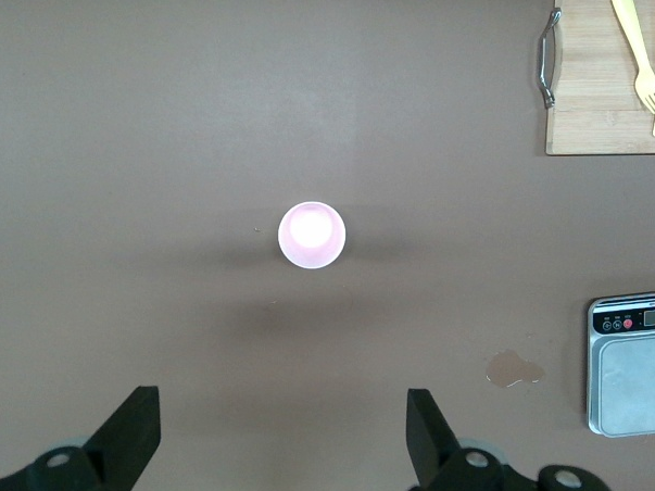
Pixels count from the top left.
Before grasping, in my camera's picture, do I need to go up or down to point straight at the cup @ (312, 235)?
up
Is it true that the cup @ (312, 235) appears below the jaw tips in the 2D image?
no
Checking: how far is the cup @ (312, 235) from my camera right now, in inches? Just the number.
21.6
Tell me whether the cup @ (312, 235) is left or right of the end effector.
right
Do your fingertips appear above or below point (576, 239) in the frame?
below
